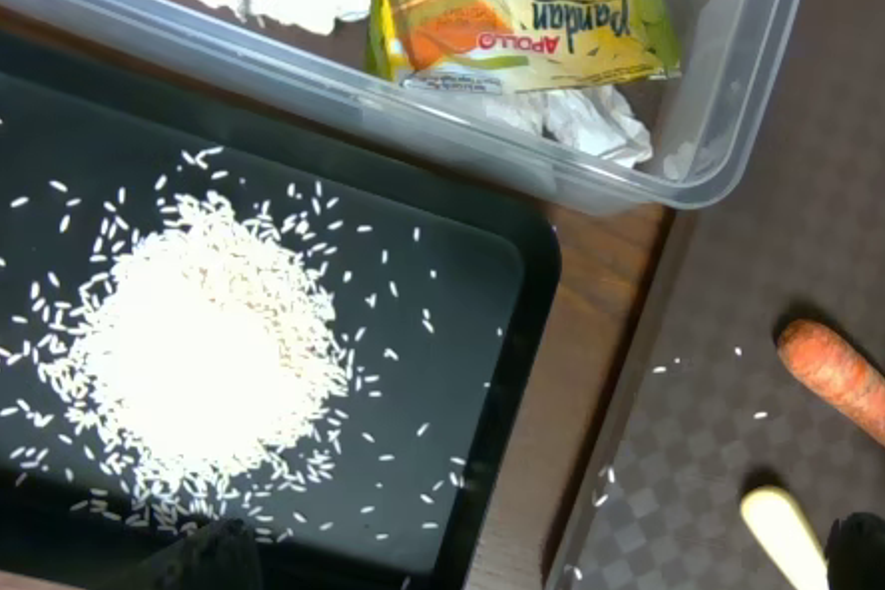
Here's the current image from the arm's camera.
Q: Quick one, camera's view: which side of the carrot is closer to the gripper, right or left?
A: left
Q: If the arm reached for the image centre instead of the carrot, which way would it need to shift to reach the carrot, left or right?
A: right
